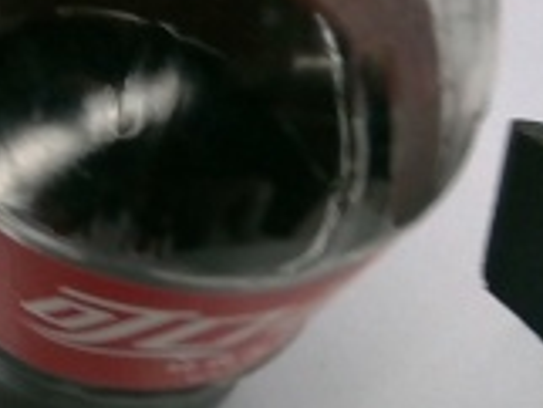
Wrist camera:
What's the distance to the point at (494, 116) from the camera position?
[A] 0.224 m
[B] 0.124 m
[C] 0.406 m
A

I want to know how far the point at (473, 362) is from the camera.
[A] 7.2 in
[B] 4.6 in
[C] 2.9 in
A

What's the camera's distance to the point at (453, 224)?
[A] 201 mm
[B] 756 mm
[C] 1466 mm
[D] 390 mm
A

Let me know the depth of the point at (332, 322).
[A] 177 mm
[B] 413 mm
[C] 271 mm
A

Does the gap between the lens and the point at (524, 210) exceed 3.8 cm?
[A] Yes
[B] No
A

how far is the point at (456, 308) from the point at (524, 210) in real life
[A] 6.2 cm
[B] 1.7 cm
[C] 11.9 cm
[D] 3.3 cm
C

